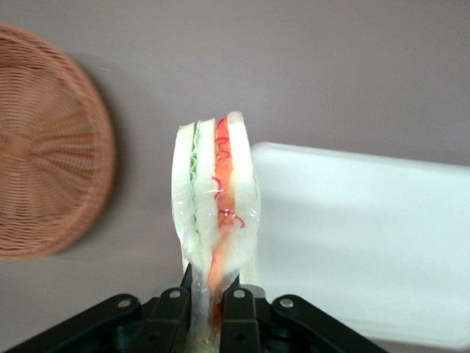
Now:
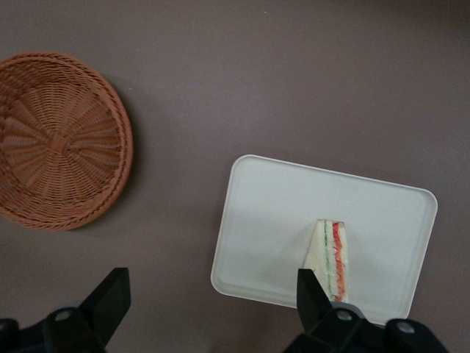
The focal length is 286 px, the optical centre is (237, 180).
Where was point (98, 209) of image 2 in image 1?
[76, 228]
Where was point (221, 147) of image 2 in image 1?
hidden
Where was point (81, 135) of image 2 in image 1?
[48, 134]
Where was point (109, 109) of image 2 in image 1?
[79, 98]
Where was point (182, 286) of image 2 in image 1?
hidden
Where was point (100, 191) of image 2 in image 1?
[79, 204]
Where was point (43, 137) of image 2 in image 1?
[0, 140]
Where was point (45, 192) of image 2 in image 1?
[11, 210]
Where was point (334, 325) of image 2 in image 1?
on the gripper
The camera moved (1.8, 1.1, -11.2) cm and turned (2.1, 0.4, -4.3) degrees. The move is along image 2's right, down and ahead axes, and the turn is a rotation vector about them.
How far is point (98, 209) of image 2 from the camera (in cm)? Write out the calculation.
Same point in image 1: (76, 228)
Lens distortion: small
Corrected for the turn = (76, 228) rotated by (-2.1, -0.4, 4.3) degrees = (69, 227)
Parallax in x = 69 - 98 = -29 px
Pixels from centre = 69 - 237 = -168 px
Depth = (focal length * move right - pixels from centre * move ahead) / parallax = (286 * 1.8 - (-168) * (-11.2)) / (-29) = (514.8 - 1881.6) / (-29) = -1366.8 / (-29) = 47.1 cm
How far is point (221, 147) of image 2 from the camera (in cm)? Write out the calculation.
Same point in image 1: hidden, so can't triangulate
Estimated depth ≈ 51.7 cm
